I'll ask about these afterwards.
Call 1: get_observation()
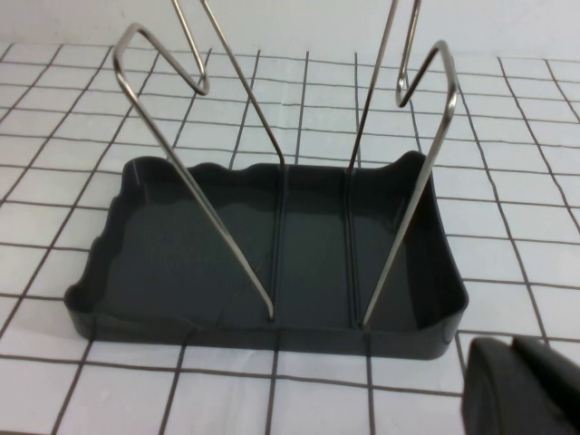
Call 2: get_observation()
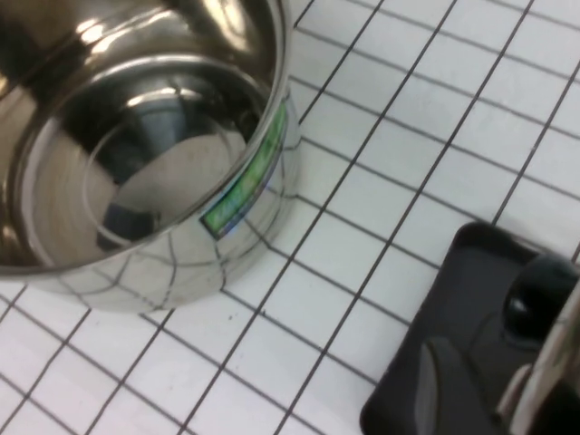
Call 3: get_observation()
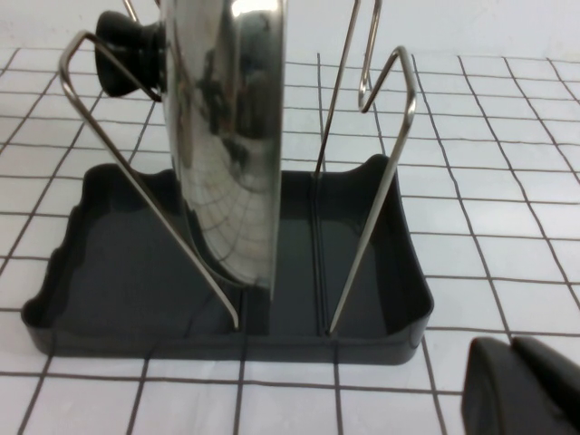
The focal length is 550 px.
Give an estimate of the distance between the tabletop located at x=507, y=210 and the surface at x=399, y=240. About 121 millimeters.
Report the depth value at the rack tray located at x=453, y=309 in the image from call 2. About 329 millimeters.
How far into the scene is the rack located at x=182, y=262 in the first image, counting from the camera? About 346 millimeters.
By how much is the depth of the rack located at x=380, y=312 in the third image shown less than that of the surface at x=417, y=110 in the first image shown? 178 millimeters.
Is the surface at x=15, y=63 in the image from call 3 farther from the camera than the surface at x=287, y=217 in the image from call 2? Yep.
